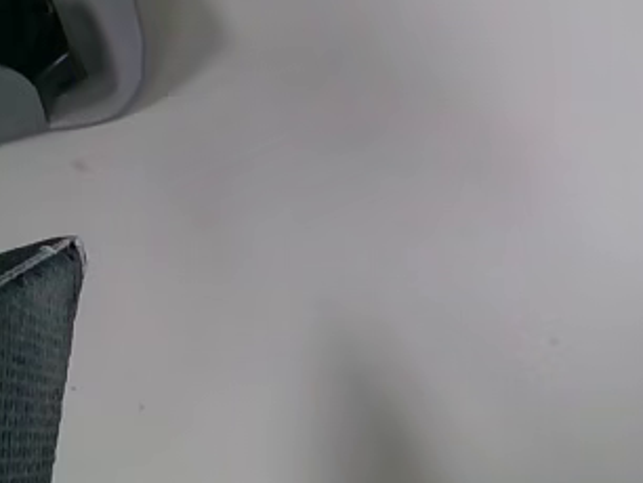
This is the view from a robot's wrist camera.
3D dist the point at (38, 282) to the point at (118, 89): 7.4 inches
nearer to lens (the point at (423, 383) / the point at (118, 89)): The point at (423, 383)
nearer item, the point at (459, 465) vs the point at (38, 282): The point at (38, 282)
the point at (24, 171) camera distance: 9.6 inches
